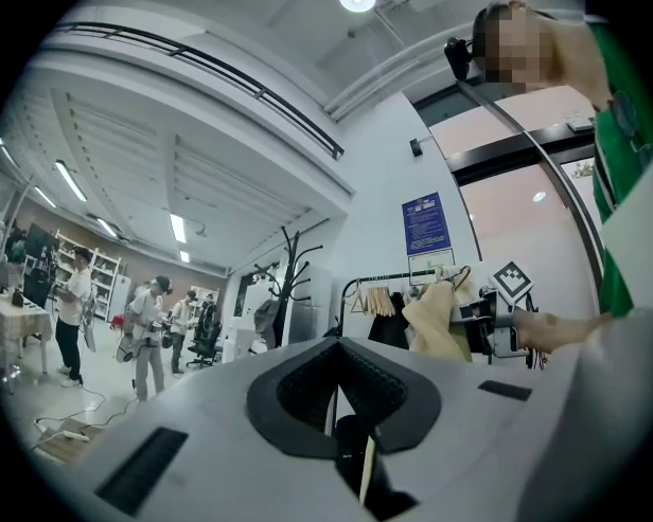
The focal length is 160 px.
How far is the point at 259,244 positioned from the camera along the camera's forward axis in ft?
10.97

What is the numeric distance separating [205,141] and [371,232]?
1587mm

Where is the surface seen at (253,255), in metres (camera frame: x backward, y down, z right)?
(-3.553, -0.122, -1.686)

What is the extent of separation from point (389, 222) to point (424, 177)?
49.4 cm

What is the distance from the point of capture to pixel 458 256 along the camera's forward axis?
31.09 inches

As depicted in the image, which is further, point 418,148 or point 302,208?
point 302,208

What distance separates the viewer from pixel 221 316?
4.38 metres

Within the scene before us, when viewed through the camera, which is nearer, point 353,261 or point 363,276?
point 363,276

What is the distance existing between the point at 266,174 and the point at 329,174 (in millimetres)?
632

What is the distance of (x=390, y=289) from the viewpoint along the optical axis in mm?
904

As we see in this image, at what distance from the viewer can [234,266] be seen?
4821mm

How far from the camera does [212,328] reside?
3154 mm

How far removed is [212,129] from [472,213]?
2.14m

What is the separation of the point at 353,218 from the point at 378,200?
1.049 feet

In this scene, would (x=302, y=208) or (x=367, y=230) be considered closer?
(x=367, y=230)

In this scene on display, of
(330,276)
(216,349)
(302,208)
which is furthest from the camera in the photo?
(216,349)

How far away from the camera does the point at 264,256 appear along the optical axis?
317.7 cm

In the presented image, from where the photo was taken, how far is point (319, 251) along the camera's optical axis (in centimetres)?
187.0

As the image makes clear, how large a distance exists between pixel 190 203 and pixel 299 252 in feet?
6.43

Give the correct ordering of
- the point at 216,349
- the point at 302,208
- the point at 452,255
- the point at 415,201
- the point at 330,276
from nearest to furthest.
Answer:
the point at 452,255, the point at 415,201, the point at 330,276, the point at 302,208, the point at 216,349

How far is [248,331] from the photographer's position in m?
1.26

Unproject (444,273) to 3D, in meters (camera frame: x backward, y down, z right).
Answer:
(-0.704, 0.066, 0.604)

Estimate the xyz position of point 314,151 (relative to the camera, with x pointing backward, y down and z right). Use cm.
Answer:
(-133.9, -103.2, -12.2)
